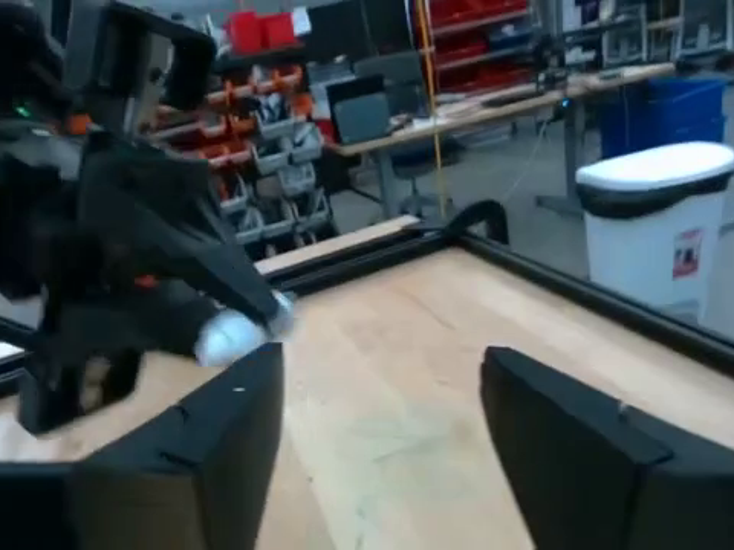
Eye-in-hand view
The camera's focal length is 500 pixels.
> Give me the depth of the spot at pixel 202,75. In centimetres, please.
20 cm
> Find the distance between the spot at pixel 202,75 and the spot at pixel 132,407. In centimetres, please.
38 cm
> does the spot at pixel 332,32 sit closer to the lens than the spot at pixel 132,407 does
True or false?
False
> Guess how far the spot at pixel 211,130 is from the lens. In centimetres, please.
211 cm
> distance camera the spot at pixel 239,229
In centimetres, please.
214 cm
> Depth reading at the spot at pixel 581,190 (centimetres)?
167 cm
